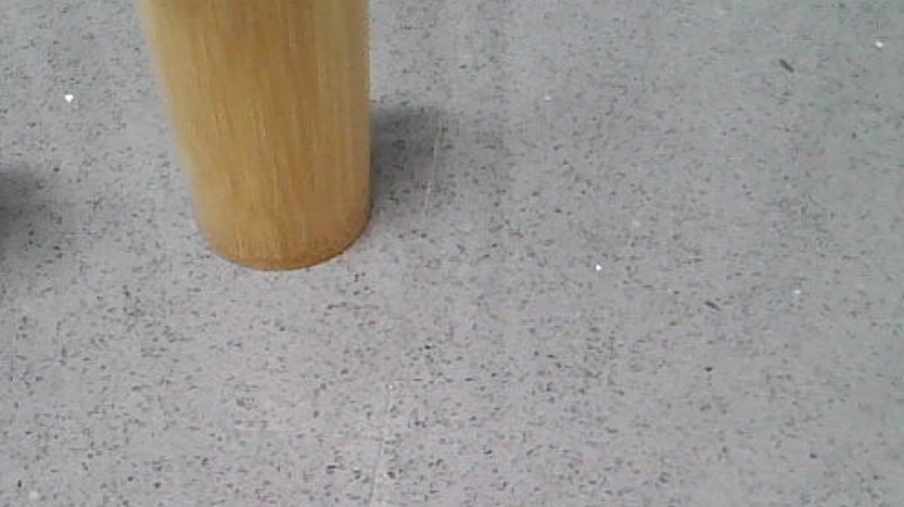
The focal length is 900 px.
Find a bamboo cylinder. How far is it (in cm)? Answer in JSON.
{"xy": [257, 41], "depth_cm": 29.6}
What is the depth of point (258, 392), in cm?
34.8
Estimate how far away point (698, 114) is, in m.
0.441
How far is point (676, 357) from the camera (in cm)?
35.3
